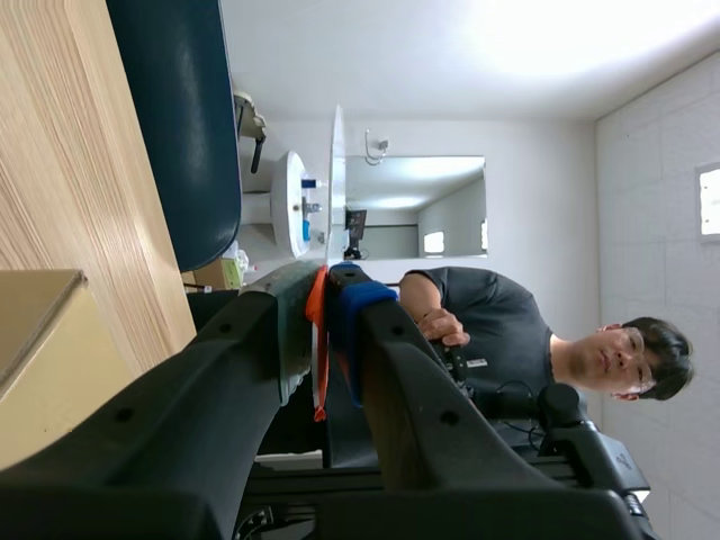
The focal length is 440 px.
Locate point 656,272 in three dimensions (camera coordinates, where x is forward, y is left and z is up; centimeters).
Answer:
(223.6, -148.7, -2.9)

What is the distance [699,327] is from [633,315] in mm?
406

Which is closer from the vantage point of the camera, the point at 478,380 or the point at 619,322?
the point at 478,380

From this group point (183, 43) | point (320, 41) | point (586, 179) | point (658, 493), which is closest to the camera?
point (183, 43)

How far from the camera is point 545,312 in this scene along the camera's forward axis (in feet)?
8.77

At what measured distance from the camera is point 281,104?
2.37 meters

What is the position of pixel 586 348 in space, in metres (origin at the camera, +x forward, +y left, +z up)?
(1.055, -0.531, -0.195)

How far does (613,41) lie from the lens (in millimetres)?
1785

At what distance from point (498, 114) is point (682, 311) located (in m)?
1.41

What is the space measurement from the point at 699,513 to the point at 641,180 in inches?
64.63

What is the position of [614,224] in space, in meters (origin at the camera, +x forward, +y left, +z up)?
(2.528, -1.436, 0.248)

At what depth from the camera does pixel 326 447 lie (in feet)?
3.03

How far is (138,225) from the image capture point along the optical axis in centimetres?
42.7

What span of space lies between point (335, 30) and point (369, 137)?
3.084 ft

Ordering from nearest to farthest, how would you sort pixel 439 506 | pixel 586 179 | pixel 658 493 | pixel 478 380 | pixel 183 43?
pixel 439 506 < pixel 183 43 < pixel 478 380 < pixel 658 493 < pixel 586 179

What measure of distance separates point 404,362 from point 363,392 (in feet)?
0.09

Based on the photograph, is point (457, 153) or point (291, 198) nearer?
point (291, 198)

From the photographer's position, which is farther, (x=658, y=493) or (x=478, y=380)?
(x=658, y=493)

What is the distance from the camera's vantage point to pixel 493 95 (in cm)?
230.2

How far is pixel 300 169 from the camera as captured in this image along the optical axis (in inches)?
94.84

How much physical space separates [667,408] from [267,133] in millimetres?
2620

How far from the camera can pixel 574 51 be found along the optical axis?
186.6cm

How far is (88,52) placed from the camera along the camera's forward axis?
342 mm
